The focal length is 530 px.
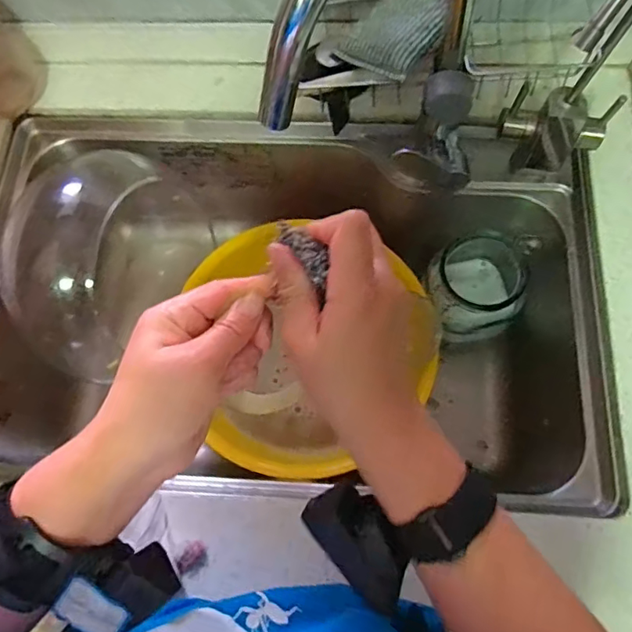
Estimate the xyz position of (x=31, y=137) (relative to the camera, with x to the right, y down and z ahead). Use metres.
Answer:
(-0.345, -0.217, 0.639)

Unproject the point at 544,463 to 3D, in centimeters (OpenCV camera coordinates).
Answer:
(24.9, 16.1, 57.4)

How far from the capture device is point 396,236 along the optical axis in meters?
0.718

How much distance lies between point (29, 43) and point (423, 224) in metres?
0.520

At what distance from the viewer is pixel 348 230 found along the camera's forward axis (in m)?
0.268

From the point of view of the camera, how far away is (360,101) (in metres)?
0.585

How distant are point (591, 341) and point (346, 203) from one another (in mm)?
346

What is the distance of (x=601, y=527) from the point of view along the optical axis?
46.0 centimetres

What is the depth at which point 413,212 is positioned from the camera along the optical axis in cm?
69.3

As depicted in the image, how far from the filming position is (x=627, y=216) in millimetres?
548

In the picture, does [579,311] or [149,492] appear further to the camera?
[579,311]

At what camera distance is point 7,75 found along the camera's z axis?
2.054 feet

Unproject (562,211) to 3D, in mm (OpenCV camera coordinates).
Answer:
(271, -115, 579)

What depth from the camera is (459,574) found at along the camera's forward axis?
26.9 cm

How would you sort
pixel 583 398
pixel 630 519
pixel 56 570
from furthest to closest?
1. pixel 583 398
2. pixel 630 519
3. pixel 56 570

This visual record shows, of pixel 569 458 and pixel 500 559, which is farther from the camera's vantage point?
pixel 569 458

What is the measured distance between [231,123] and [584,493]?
21.39 inches

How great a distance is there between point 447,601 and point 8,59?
70.5 cm

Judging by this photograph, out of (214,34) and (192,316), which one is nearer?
(192,316)

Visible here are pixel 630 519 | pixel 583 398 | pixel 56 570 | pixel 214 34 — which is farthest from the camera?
pixel 214 34

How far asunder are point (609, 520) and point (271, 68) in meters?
0.459

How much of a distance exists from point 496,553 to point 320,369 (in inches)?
5.10

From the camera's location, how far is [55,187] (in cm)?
56.7
